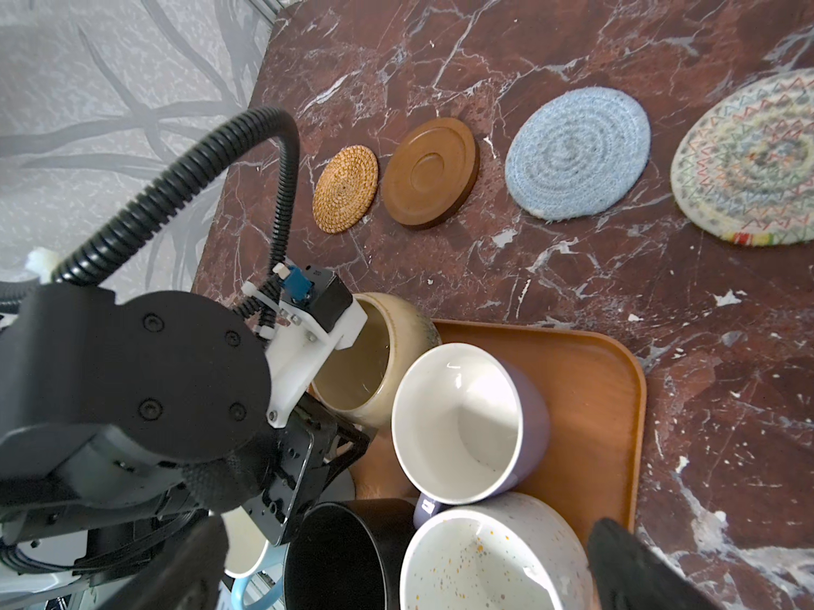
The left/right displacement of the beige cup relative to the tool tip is 4 millimeters left.
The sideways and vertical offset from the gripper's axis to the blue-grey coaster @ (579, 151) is 146 millimeters right and 73 millimeters up.
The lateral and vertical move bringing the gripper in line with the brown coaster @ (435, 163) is 39 millimeters right and 59 millimeters up.
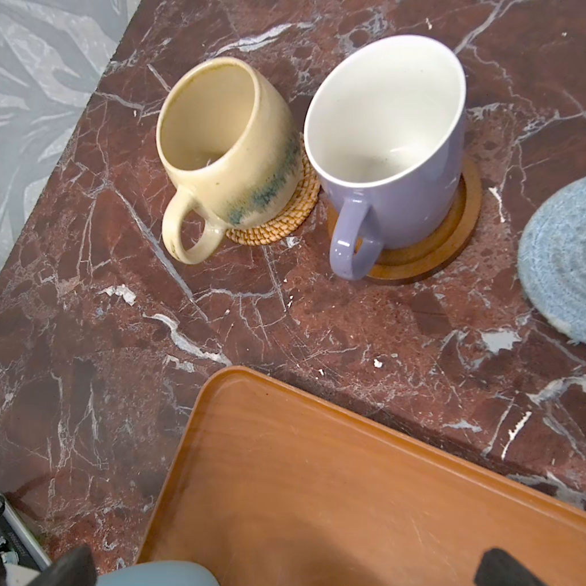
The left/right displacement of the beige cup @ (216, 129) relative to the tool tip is 48 millimeters left.
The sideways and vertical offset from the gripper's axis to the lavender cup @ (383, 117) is 72 millimeters right and 98 millimeters up.
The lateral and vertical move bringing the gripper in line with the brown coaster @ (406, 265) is 93 millimeters right and 12 millimeters up.
